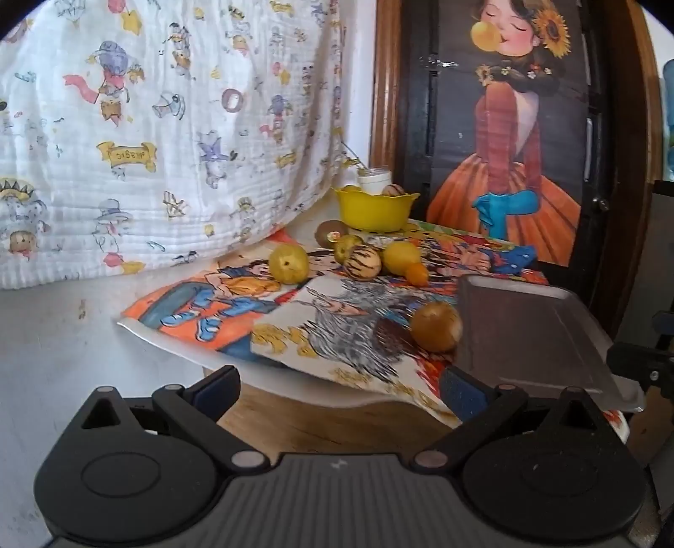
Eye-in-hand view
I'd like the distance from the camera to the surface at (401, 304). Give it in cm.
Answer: 36.5
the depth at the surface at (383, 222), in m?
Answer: 0.711
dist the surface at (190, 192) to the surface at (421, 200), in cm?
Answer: 89.5
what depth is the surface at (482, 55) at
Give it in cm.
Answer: 77.9
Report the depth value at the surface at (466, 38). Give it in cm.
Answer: 76.8
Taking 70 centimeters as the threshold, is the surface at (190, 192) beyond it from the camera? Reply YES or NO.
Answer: NO
